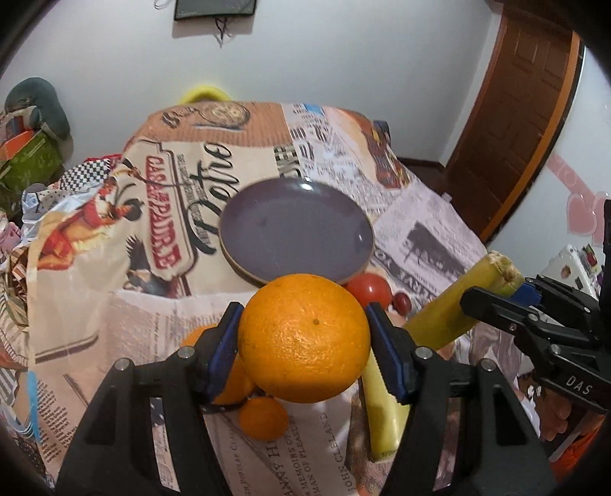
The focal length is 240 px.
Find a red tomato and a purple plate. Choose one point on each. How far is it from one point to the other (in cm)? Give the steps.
Red tomato: pixel (369, 292), depth: about 21.5 cm
Purple plate: pixel (296, 233), depth: about 29.5 cm
Gap in the image plane: about 9.4 cm
Depth gap = 29.5 - 21.5 = 8.0 cm
Straight-line distance = sqrt(gap in the image plane^2 + depth gap^2) = sqrt(9.4^2 + 8.0^2) = 12.3 cm
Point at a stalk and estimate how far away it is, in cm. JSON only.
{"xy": [455, 306], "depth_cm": 12.5}
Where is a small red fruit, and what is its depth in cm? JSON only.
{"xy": [402, 301], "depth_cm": 24.6}
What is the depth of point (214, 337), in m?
0.08
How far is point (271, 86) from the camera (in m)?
1.08
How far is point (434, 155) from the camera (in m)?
1.90
